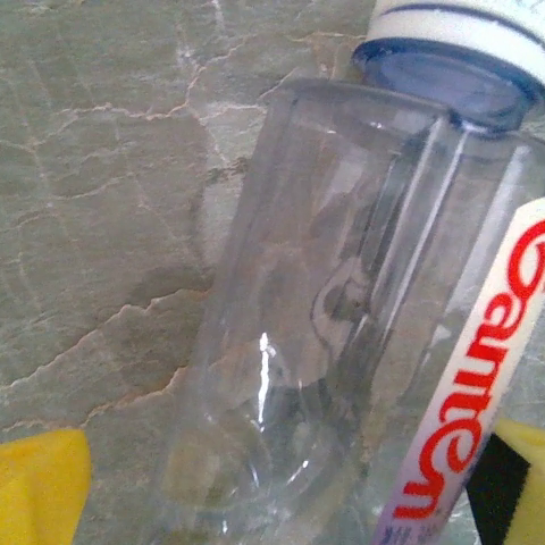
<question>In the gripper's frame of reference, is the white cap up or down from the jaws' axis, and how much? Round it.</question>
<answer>8 cm up</answer>
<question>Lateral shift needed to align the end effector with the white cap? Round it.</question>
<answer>4 cm to the right</answer>
